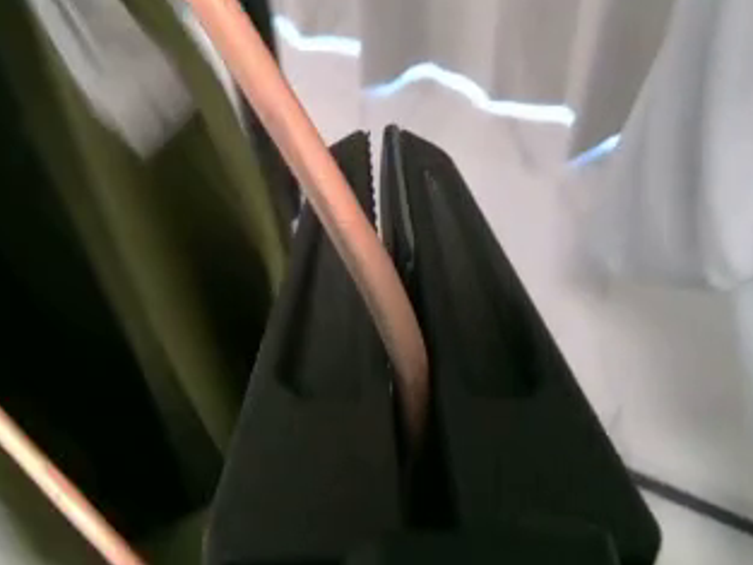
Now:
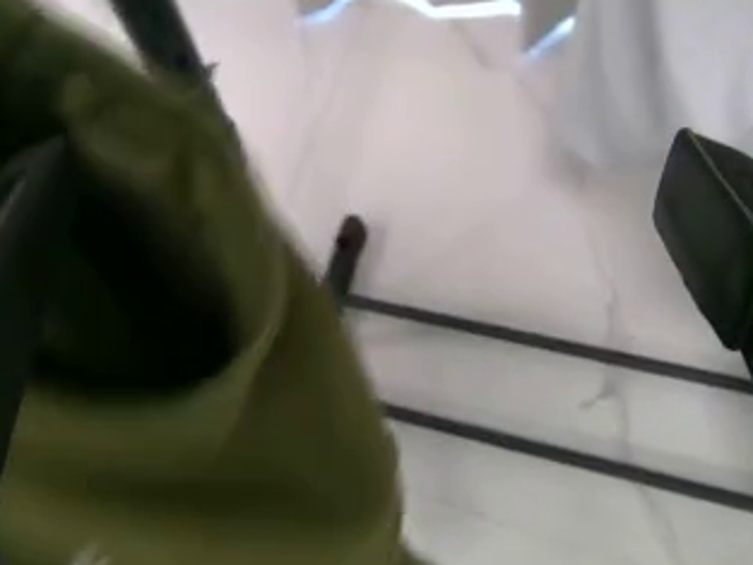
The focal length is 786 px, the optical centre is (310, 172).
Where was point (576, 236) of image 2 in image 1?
[591, 344]
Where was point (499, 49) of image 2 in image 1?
[545, 153]
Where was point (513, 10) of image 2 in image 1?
[566, 119]
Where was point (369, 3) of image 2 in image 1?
[429, 87]
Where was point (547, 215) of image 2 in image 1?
[567, 318]
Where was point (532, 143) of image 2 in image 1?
[563, 246]
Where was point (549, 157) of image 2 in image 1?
[578, 263]
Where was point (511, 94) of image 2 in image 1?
[550, 197]
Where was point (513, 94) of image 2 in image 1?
[552, 197]
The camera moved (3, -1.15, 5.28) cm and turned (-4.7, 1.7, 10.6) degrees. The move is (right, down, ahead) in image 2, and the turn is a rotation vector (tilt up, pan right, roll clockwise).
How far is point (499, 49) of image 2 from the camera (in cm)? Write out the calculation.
In image 1: (545, 153)
Lens distortion: small
With the camera's turn undone = (545, 153) rotated by (4.7, -1.7, -10.6) degrees = (508, 48)
Shift in x = 508 - 499 = 9 px, too small to triangulate
Depth by eye ≈ 137.6 cm
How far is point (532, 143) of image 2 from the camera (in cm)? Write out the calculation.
In image 1: (563, 246)
Lens distortion: small
With the camera's turn undone = (563, 246) rotated by (4.7, -1.7, -10.6) degrees = (540, 136)
Shift in x = 540 - 532 = 8 px, too small to triangulate
Depth by eye ≈ 126.2 cm
